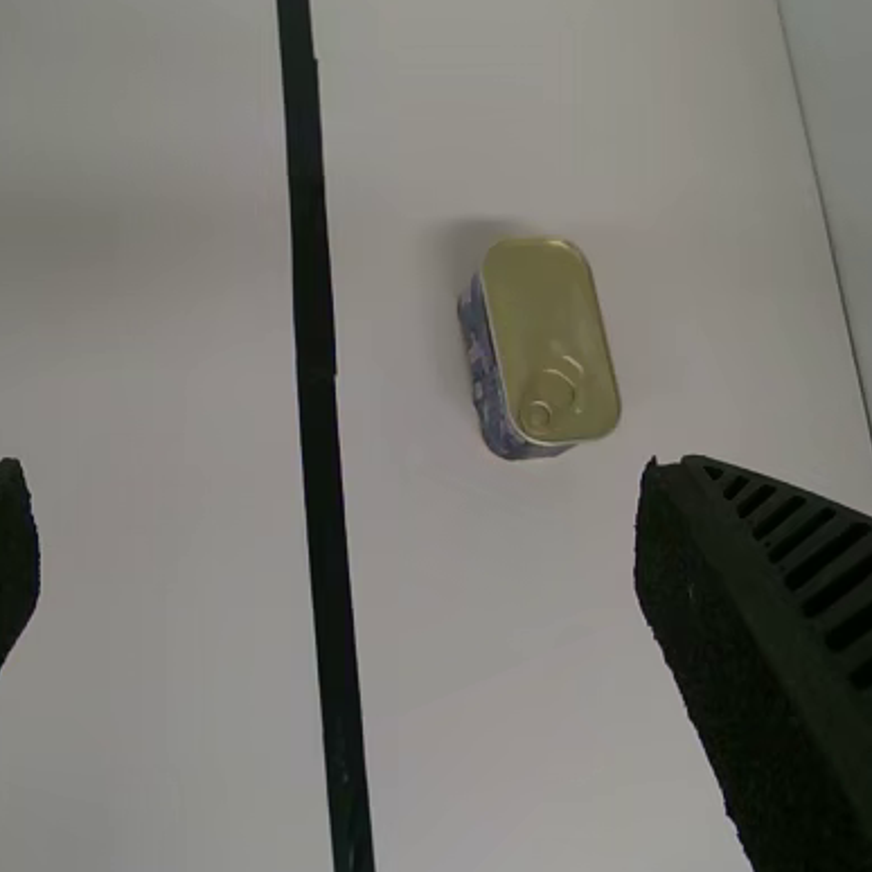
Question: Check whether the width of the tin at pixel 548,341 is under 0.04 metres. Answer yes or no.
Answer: No

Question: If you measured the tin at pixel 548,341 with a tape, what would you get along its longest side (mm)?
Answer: 105 millimetres

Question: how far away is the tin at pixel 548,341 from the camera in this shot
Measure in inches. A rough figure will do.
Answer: 16 inches

